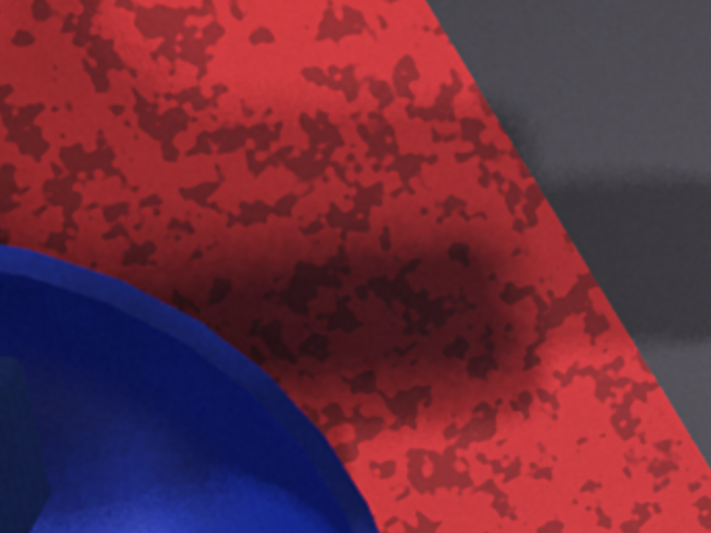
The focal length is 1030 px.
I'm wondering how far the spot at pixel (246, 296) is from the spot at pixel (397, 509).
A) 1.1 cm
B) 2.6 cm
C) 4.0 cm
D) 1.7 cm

C

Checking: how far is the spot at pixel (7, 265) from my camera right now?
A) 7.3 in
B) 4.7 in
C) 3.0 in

B

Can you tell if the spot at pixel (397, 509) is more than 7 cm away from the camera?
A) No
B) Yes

B

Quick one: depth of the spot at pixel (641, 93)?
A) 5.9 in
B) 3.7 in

A

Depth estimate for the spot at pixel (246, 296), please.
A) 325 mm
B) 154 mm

B

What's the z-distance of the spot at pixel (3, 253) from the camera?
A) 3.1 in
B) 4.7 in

B

